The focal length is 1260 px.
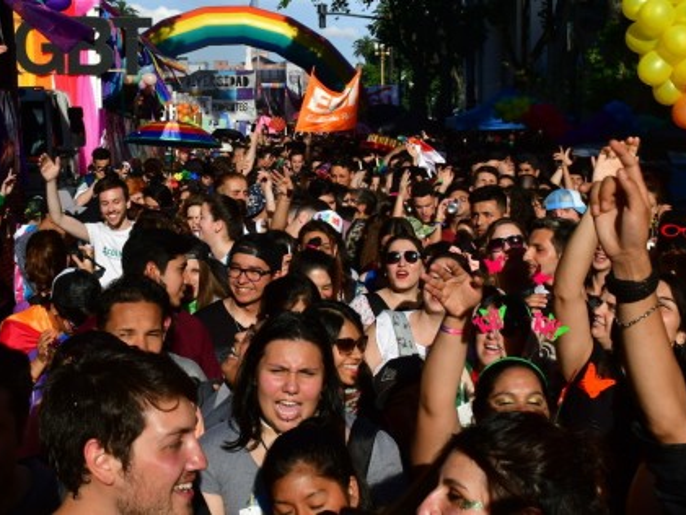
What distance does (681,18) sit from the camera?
397 inches

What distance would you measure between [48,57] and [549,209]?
450 inches

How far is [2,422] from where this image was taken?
3.54m

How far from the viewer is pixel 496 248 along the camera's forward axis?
7788mm

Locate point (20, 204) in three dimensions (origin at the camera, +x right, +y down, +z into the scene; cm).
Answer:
(-399, -66, 1544)

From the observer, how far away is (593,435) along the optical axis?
147 inches

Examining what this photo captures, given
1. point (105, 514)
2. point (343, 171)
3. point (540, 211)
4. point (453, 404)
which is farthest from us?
point (343, 171)

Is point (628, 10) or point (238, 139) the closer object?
point (628, 10)

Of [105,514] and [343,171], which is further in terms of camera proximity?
[343,171]

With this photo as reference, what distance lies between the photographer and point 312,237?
8.26 metres

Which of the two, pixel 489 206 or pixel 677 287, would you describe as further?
pixel 489 206

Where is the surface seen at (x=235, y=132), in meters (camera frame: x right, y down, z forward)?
(-3.37, -3.91, 39.36)

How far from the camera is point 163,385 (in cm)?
297

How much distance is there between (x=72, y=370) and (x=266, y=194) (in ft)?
27.6

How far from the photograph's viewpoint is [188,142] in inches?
829

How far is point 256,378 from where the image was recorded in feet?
14.7

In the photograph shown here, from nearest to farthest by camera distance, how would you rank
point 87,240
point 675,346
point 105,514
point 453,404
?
point 105,514 < point 453,404 < point 675,346 < point 87,240

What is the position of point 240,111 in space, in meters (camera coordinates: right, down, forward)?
(-5.11, -7.27, 62.58)

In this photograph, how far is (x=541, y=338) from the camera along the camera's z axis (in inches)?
218

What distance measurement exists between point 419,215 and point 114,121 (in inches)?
775

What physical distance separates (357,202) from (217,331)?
566 centimetres

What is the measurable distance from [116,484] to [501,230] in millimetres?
5248

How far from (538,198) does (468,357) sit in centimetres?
670
